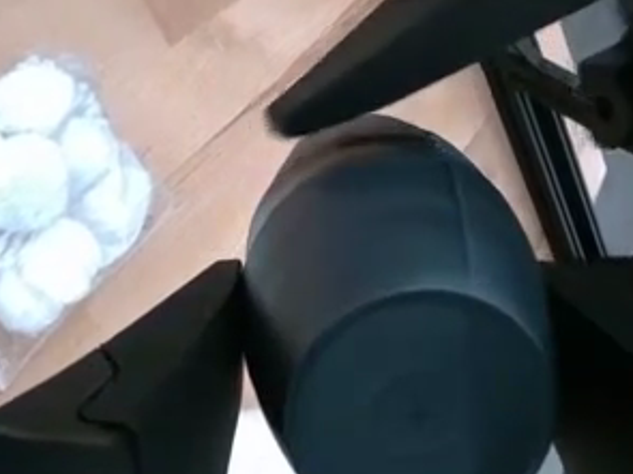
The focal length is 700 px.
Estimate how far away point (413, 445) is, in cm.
7.8
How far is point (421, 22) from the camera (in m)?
0.10
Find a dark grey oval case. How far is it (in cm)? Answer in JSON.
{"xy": [398, 346], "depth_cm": 7.5}
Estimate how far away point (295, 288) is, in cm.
8.3
